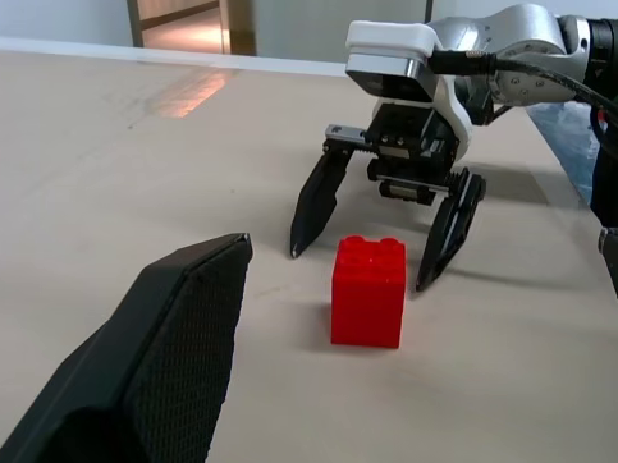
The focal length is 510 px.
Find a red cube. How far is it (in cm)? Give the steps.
Position in the image: (370, 267)
Edges: (366, 346), (371, 241)
Size in the image = √((371 − 366)² + (346 − 241)²) = 105 px
Physical size ≈ 4.6 cm
Depth = focal length × physical size ÷ size in the image = 510 × 4.6 ÷ 105 = 22.3 cm
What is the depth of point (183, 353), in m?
0.069
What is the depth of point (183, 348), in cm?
6.9
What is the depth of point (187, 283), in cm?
7.3
